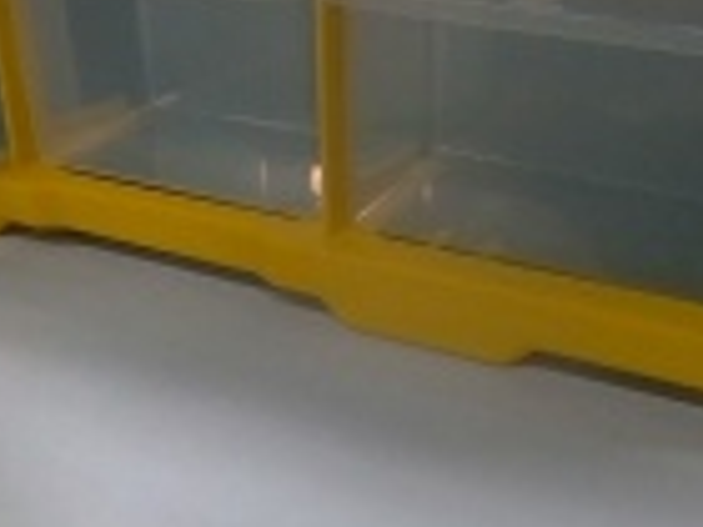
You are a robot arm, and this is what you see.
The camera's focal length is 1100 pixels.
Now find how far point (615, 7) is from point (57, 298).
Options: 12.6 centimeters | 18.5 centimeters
18.5 centimeters
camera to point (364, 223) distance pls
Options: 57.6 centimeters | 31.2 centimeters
31.2 centimeters
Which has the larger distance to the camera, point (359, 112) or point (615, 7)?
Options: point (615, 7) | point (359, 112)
point (359, 112)
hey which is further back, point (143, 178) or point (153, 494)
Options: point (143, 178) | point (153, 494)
point (143, 178)
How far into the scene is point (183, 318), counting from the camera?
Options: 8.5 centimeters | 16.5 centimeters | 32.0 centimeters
32.0 centimeters
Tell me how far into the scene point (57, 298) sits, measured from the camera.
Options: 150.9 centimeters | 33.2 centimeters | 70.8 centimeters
33.2 centimeters
